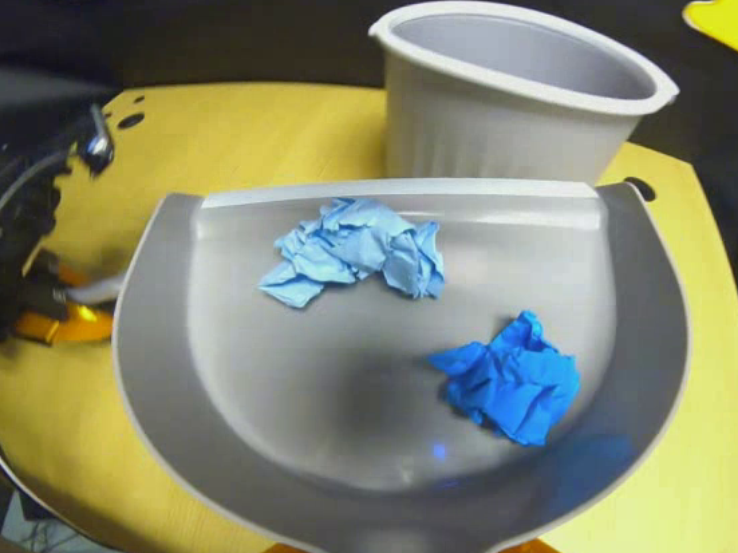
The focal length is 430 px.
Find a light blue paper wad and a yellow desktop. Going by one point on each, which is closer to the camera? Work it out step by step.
Light blue paper wad: at (352, 247), depth ≈ 17.0 cm
Yellow desktop: at (697, 463), depth ≈ 28.0 cm
Compare the depths: 17.0 < 28.0
Closer: light blue paper wad
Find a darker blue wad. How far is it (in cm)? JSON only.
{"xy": [512, 378], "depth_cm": 15.3}
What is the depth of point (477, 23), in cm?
26.0
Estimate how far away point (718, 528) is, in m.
0.251
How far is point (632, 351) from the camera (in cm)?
14.8
